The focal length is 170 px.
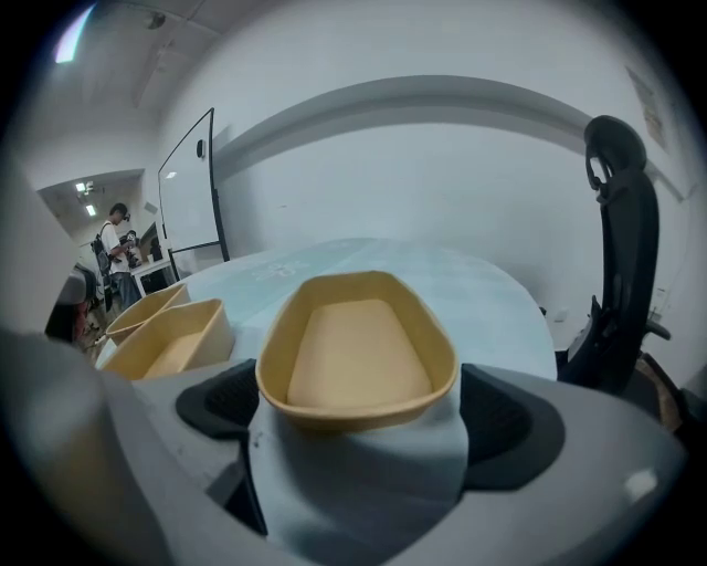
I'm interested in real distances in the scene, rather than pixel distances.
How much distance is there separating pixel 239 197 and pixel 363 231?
1024mm

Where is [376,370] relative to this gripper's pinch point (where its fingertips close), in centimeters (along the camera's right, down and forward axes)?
(2.3, 1.5, 1.3)

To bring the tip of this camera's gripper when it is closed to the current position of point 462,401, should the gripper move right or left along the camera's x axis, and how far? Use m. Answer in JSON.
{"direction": "right", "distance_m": 0.067}

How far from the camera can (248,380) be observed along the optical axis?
0.07m

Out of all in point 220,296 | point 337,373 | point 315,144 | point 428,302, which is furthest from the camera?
point 315,144

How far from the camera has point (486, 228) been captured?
25.87 inches

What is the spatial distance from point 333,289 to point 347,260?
0.955 feet

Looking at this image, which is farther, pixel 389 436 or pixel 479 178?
pixel 479 178

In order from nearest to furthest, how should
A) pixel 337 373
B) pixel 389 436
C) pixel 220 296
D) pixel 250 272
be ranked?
pixel 389 436 → pixel 337 373 → pixel 220 296 → pixel 250 272

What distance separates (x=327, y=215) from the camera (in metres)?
0.90

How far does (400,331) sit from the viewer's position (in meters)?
0.15

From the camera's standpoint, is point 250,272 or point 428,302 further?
point 250,272

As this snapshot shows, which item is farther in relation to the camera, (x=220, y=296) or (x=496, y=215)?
(x=496, y=215)

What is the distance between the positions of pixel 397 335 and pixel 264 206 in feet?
4.02

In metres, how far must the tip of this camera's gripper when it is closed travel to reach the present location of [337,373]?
0.02

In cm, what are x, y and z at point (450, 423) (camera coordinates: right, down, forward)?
(5.9, 8.8, 7.7)

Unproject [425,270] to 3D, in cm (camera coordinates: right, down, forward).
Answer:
(15.4, -2.7, 34.8)

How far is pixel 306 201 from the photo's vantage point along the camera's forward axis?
90.2cm

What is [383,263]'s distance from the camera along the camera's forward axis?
409 millimetres

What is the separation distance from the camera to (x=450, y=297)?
8.93 inches

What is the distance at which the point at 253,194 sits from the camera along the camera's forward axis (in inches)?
39.05

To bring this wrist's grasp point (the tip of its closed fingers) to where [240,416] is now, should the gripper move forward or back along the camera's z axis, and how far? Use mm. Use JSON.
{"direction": "back", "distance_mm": 49}

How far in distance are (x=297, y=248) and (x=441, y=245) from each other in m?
0.70

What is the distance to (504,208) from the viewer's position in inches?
23.33

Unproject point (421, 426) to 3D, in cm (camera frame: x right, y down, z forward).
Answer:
(4.0, 8.8, 8.0)

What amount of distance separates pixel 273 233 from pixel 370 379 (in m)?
1.18

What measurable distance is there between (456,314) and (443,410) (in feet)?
0.42
